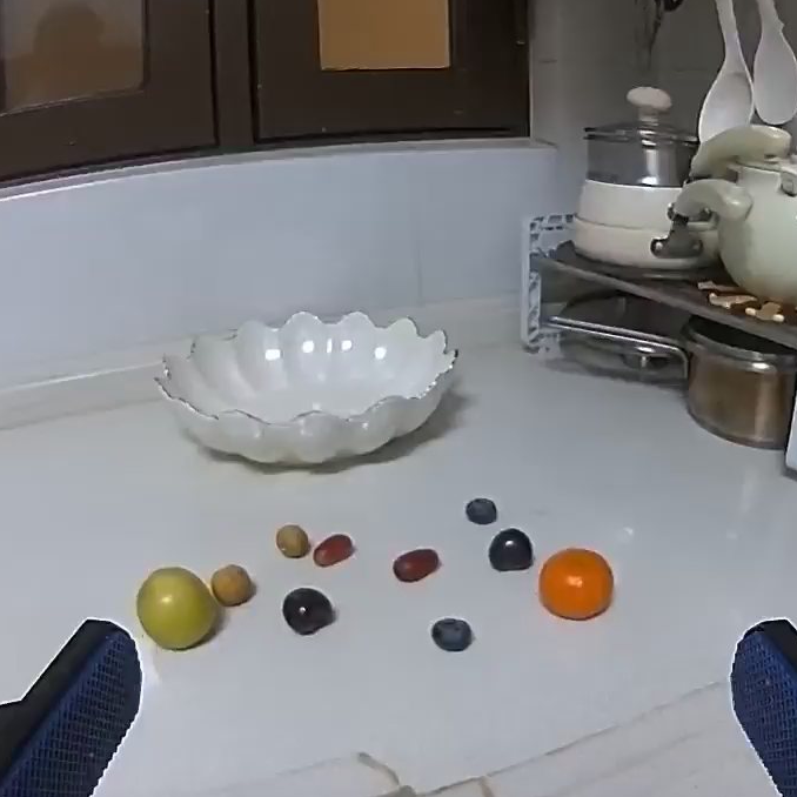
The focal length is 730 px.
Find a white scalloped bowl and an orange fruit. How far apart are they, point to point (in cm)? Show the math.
White scalloped bowl: at (297, 393), depth ~ 76.2 cm
Orange fruit: at (573, 584), depth ~ 42.1 cm
Gap in the image plane ~ 25.9 cm
Depth gap = 76.2 - 42.1 = 34.1 cm
Total distance = sqrt(gap in the image plane**2 + depth gap**2) = sqrt(25.9**2 + 34.1**2) = 42.8 cm
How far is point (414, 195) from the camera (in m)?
0.819
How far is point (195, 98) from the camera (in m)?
0.745
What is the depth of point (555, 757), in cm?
33.1
